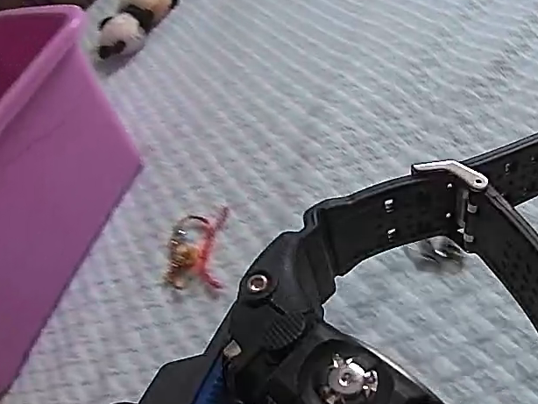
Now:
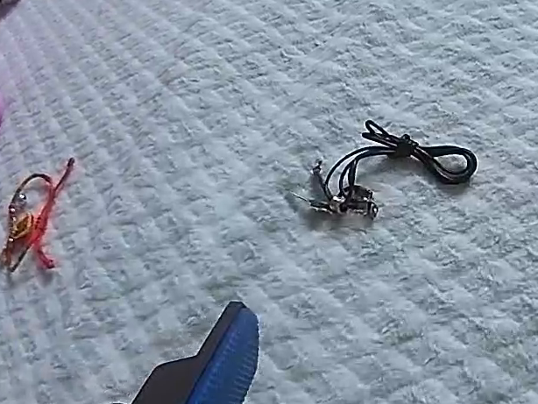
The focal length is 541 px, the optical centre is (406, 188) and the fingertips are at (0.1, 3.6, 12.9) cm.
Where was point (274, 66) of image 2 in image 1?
[386, 152]
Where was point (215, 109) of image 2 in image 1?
[345, 182]
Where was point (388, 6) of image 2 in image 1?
[467, 113]
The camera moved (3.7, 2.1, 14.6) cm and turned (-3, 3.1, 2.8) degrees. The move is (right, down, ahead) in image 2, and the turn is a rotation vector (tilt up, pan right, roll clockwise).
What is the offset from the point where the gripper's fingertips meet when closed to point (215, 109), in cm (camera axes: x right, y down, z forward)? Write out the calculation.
Match in image 1: (345, 182)
Lens distortion: too large to triangulate
Estimated depth: about 30.8 cm
Right of the camera: about -11.4 cm
Down from the camera: about -4.7 cm
From the fingertips = (right, down, depth) - fingertips = (-11.4, -4.7, 30.8) - (0.1, 3.6, 12.9) = (-11.5, -8.3, 17.9) cm
Between the fingers? no
